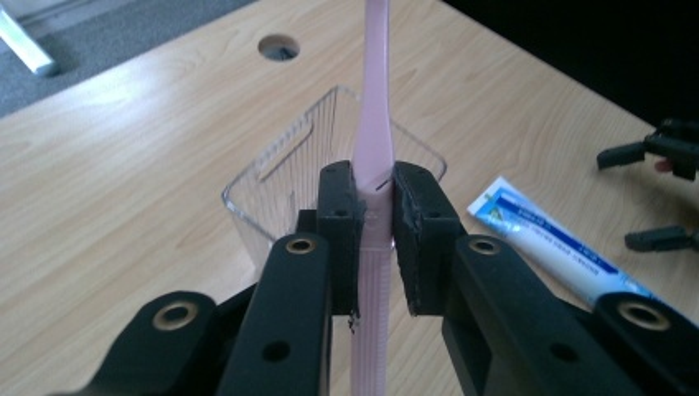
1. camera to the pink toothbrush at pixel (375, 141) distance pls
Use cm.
roughly 10.6 cm
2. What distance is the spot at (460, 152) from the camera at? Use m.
roughly 0.374 m
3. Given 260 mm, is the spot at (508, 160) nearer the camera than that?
no
